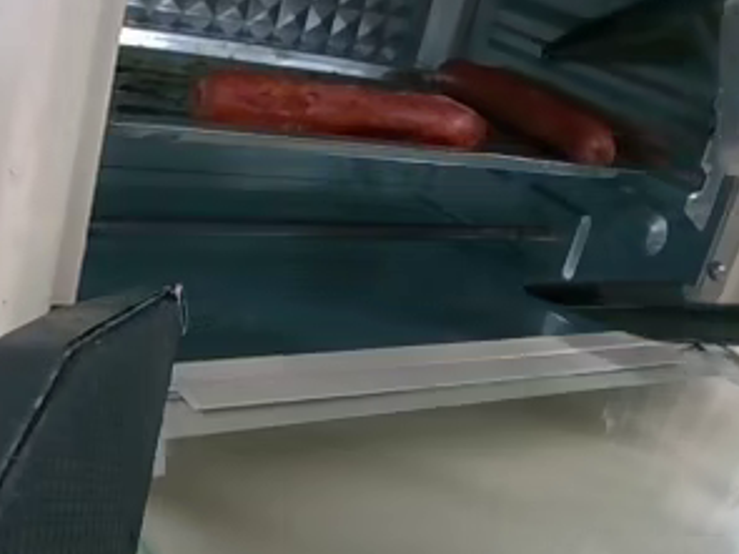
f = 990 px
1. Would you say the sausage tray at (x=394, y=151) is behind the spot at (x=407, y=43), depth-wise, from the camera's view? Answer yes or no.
no
